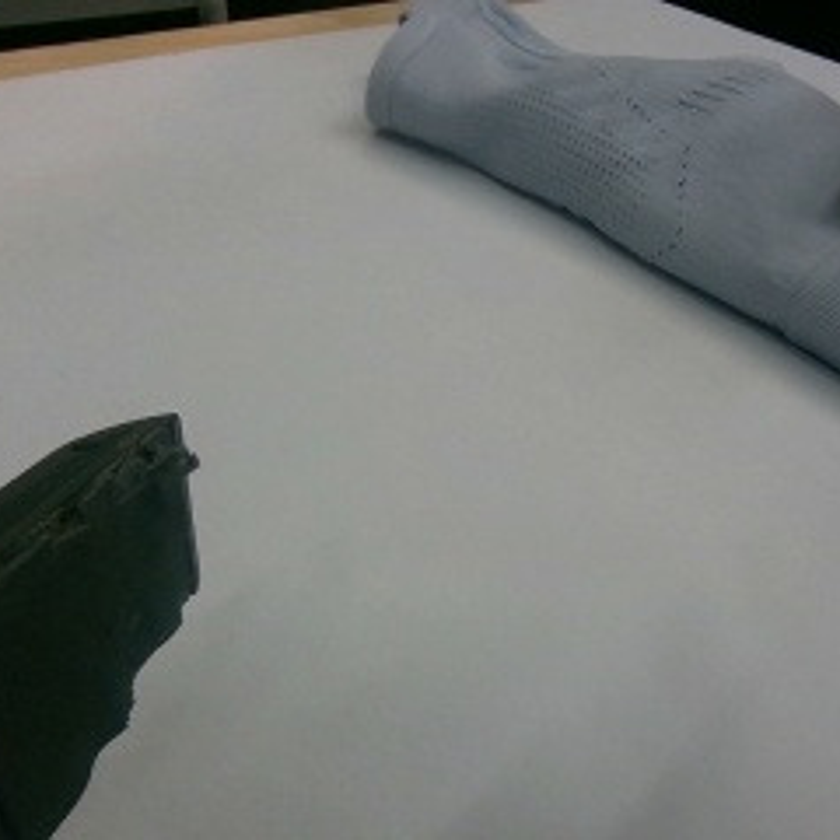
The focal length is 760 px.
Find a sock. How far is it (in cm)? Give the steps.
Location: (701, 155)
Edges: (660, 266), (767, 65)
Span in pixels = sqrt((767 - 660)^2 + (266 - 65)^2) = 228 px
True span: about 8.9 cm
Depth = focal length * true span / span in pixels = 760 * 8.9 / 228 = 29.7 cm
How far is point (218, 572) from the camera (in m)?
0.17
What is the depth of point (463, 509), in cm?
19.8
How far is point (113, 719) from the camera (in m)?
0.07
